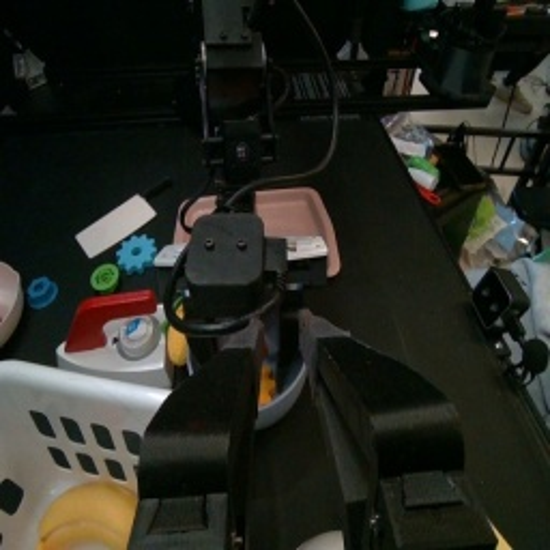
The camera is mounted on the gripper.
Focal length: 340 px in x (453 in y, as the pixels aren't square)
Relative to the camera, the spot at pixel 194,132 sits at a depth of 23.8 inches.
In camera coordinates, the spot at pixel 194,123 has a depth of 23.9 inches.
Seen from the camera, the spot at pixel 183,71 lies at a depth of 28.7 inches.
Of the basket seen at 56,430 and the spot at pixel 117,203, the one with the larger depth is the spot at pixel 117,203.
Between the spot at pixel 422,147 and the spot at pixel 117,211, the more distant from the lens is the spot at pixel 422,147.
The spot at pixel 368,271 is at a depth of 17.4 inches.
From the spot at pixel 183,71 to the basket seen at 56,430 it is 25.2 inches.
